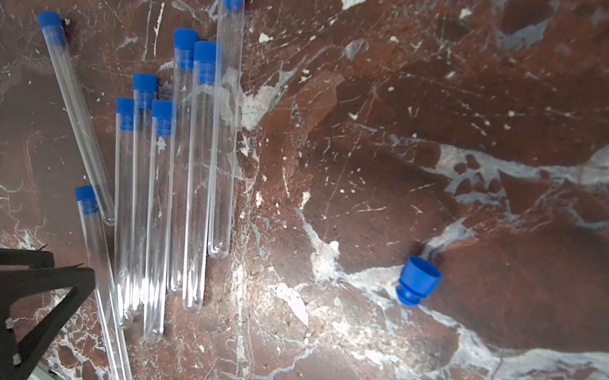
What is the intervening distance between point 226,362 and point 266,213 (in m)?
0.101

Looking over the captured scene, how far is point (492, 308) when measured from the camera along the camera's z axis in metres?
0.175

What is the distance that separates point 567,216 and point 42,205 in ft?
1.168

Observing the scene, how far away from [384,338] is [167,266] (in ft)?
0.478

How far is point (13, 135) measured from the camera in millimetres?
272

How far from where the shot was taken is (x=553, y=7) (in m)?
0.162

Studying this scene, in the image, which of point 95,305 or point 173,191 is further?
point 95,305

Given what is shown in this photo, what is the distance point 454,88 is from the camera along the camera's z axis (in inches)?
6.85

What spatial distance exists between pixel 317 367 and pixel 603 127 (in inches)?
6.71

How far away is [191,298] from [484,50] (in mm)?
208

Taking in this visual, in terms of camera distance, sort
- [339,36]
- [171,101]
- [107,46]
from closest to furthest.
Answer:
[339,36]
[171,101]
[107,46]

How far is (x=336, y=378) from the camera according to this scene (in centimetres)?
19.9

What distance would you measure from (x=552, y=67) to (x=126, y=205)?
0.252 meters

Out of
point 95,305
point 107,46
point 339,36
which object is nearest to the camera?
point 339,36

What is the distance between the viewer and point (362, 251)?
0.190 meters

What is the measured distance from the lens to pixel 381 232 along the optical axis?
0.613 feet

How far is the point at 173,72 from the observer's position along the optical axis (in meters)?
0.209

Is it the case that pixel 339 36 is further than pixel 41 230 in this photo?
No

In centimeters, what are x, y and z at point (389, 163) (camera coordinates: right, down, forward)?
(4.2, -1.2, 18.4)

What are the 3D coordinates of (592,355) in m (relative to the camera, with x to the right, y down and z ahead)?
(0.121, 0.067, 0.166)

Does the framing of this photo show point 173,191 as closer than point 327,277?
No

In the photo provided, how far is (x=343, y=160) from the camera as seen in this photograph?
0.190 meters

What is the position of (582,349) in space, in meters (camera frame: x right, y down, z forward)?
(0.118, 0.065, 0.167)
